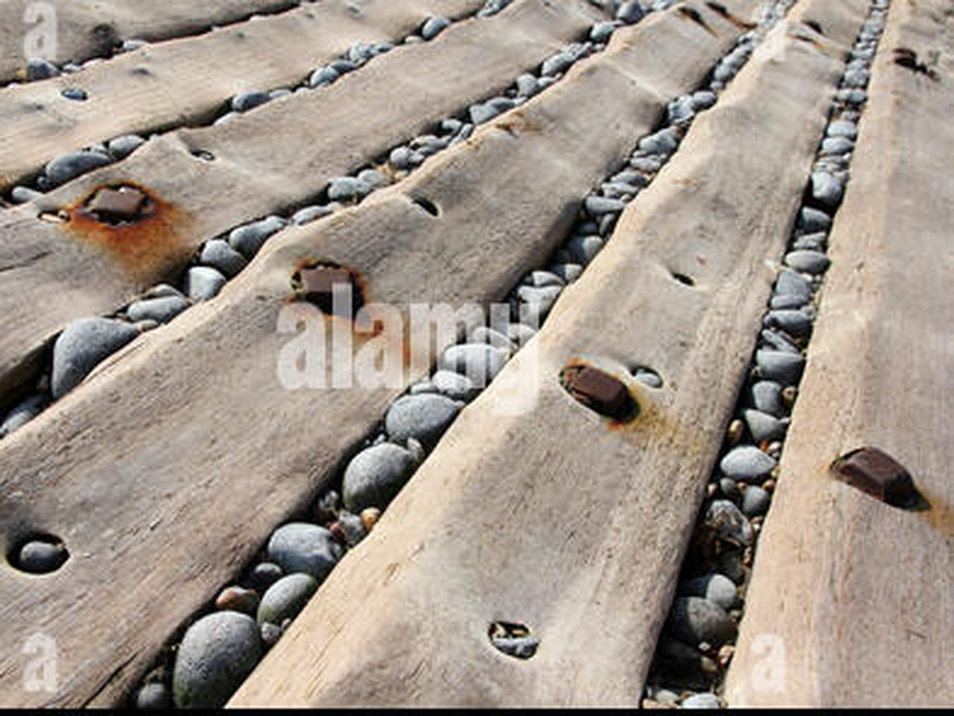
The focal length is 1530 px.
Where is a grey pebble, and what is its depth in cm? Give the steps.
Location: (214, 658)
Edge pixels: (180, 705), (246, 617)
Span in pixels = √((246 − 180)² + (705 − 617)²) = 110 px
Physical span ≈ 5.6 cm
Distance = focal length × physical span / span in pixels = 1530 × 5.6 / 110 = 77.9 cm
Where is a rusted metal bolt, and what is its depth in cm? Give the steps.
Location: (877, 476)
Edge pixels: (841, 459), (916, 496)
Span in pixels = √((916 − 841)² + (496 − 459)²) = 84 px
Physical span ≈ 5.1 cm
Distance = focal length × physical span / span in pixels = 1530 × 5.1 / 84 = 92.9 cm
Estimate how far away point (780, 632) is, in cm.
84.0
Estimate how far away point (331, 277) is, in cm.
106.4
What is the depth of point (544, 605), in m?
0.827
